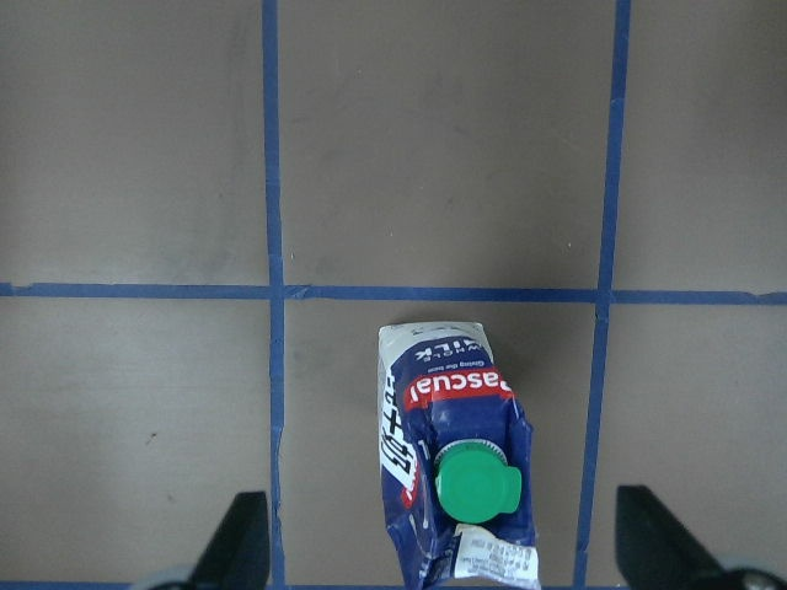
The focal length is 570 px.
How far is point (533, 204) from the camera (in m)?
0.402
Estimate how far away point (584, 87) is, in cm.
38.9
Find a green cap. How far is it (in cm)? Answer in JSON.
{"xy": [480, 488], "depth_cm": 23.4}
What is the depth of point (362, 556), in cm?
44.8
